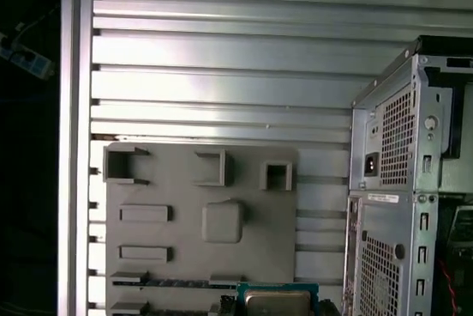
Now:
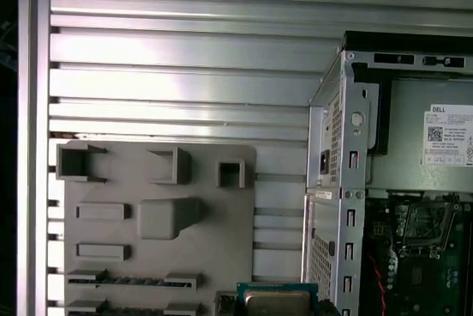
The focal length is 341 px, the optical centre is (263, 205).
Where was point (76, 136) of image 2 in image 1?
[117, 137]
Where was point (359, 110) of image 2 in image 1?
[433, 114]
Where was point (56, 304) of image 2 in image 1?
[96, 306]
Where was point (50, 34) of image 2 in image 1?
[93, 36]
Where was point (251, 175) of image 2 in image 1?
[295, 177]
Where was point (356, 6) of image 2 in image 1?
[399, 8]
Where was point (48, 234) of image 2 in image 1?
[89, 237]
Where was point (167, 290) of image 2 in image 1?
[209, 292]
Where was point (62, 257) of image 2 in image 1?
[104, 259]
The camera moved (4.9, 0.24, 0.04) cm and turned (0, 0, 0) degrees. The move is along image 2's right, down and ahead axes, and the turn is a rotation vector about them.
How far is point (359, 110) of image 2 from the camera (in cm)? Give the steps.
Match in image 1: (433, 114)
Lens distortion: small
Without the rotation = (433, 114) rotated by (0, 0, 0) degrees = (433, 114)
Shift in x = 433 − 359 = 74 px
Pixels from centre = 433 − 263 = 170 px
Depth = (focal length × move right − pixels from centre × move ahead) / shift = (341 × 4.9 − 170 × 0.04) / 74 = (1670.9 − 6.8) / 74 = 1664.1 / 74 = 22.5 cm
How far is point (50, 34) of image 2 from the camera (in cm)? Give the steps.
Match in image 1: (93, 36)
Lens distortion: small
Without the rotation = (93, 36) rotated by (0, 0, 0) degrees = (93, 36)
Shift in x = 93 − 50 = 43 px
Pixels from centre = 93 − 263 = -170 px
Depth = (focal length × move right − pixels from centre × move ahead) / shift = (341 × 4.9 − (-170) × 0.04) / 43 = (1670.9 − (-6.8)) / 43 = 1677.7 / 43 = 39.0 cm
